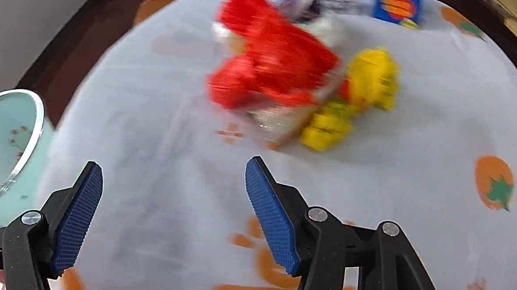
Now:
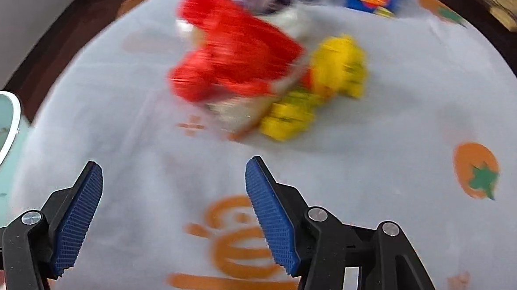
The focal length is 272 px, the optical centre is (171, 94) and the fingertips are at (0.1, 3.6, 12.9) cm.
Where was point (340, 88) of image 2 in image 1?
[374, 100]
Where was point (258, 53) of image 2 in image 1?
[301, 63]
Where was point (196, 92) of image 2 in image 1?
[234, 99]
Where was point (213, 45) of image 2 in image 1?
[257, 53]
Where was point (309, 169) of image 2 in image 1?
[346, 179]
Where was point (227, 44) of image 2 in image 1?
[272, 52]
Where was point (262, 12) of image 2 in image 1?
[295, 20]
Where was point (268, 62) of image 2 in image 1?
[309, 72]
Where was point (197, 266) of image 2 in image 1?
[242, 277]
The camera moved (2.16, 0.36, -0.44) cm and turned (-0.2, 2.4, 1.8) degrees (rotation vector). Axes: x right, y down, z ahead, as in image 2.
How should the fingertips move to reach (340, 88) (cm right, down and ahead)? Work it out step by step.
In image 1: (374, 100)
Lens distortion: too large to triangulate
Estimated depth ≈ 17.3 cm
Right of the camera ≈ 12.5 cm
Down from the camera ≈ -0.5 cm
Offset = (right, down, depth) - fingertips = (12.5, -0.5, 17.3) - (0.1, 3.6, 12.9) = (12.4, -4.1, 4.4) cm
If I closed now, would that point be between the fingertips? no
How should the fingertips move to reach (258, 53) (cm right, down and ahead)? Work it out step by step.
In image 1: (301, 63)
Lens distortion: too large to triangulate
Estimated depth ≈ 18.1 cm
Right of the camera ≈ 6.1 cm
Down from the camera ≈ -2.9 cm
Offset = (right, down, depth) - fingertips = (6.1, -2.9, 18.1) - (0.1, 3.6, 12.9) = (6.0, -6.5, 5.2) cm
If I closed now, would that point be between the fingertips? no
